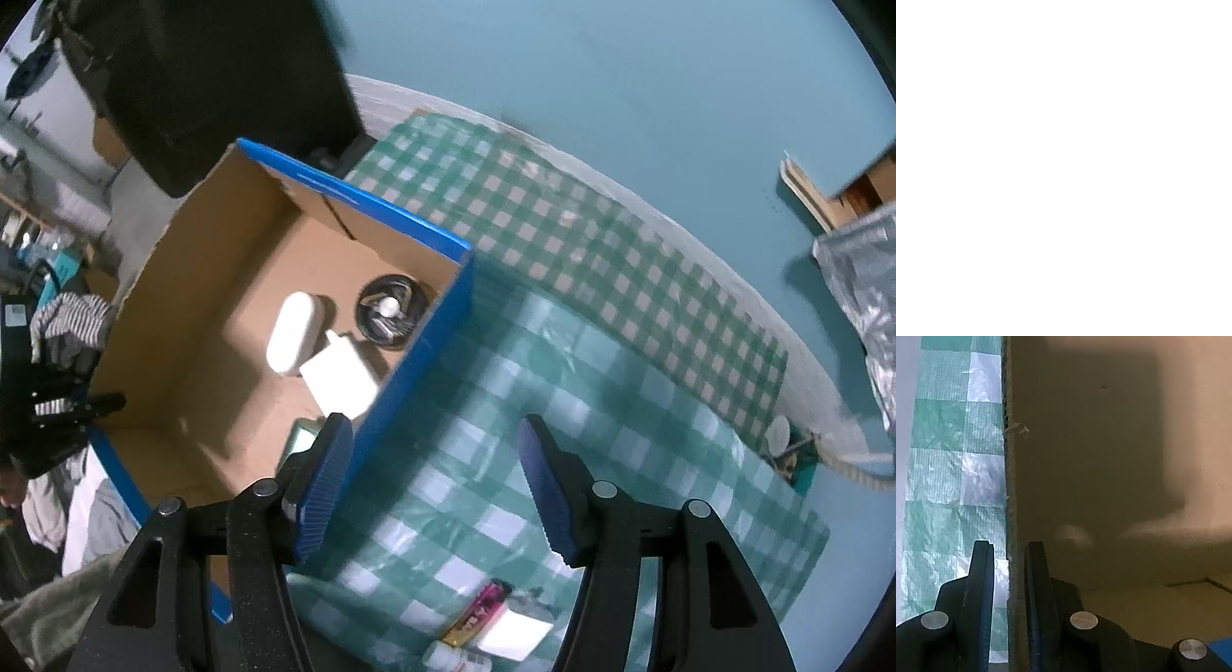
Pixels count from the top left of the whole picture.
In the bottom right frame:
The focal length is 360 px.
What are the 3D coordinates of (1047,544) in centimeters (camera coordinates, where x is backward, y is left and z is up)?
(-20.1, 0.9, -2.3)

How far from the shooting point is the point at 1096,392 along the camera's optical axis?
200mm

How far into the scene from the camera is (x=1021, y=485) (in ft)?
0.643

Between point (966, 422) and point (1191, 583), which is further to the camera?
point (1191, 583)

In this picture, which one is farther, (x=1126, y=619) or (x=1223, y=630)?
(x=1126, y=619)

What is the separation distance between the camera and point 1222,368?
0.214 m

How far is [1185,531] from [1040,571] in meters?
0.138

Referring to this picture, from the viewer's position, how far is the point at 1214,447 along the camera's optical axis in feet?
0.709

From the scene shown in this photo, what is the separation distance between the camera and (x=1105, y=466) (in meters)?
0.204

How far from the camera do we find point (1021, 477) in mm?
196

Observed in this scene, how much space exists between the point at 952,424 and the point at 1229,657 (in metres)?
0.180

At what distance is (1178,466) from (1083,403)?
0.231 ft

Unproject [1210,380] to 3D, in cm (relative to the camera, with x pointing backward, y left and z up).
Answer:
(-21.3, -10.1, 7.8)

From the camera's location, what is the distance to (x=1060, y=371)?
7.71 inches

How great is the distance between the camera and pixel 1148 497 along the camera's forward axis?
0.210 metres

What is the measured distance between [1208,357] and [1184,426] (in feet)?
0.174
